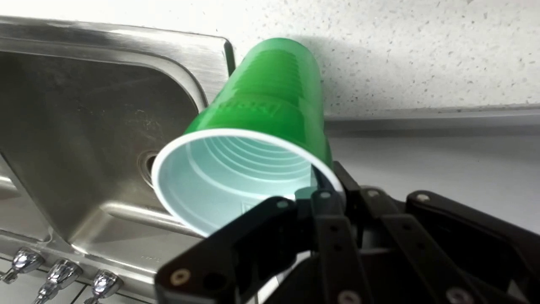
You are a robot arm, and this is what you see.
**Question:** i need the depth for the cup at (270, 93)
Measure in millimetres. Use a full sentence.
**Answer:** In camera coordinates, the cup at (270, 93) has a depth of 153 mm.

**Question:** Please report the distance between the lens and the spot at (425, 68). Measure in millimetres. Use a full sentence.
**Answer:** The camera is separated from the spot at (425, 68) by 228 mm.

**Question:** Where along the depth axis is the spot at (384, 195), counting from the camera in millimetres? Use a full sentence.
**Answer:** The estimated depth of the spot at (384, 195) from the camera is 125 mm.

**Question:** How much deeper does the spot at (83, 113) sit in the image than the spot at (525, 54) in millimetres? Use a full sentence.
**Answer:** The spot at (83, 113) is more remote from the camera than the spot at (525, 54) by 341 mm.

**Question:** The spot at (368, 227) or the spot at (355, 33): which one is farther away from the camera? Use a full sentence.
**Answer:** Of the pair the spot at (368, 227) and the spot at (355, 33), the one farther out is the spot at (355, 33).

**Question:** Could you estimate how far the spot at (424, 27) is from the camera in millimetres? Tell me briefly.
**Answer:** The spot at (424, 27) sits 212 mm from the camera.

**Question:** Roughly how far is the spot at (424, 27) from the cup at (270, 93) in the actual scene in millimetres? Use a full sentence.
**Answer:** The distance separating the spot at (424, 27) and the cup at (270, 93) is roughly 133 mm.

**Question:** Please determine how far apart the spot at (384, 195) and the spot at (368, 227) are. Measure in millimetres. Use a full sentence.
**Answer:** distance from the spot at (384, 195) to the spot at (368, 227) is roughly 17 mm

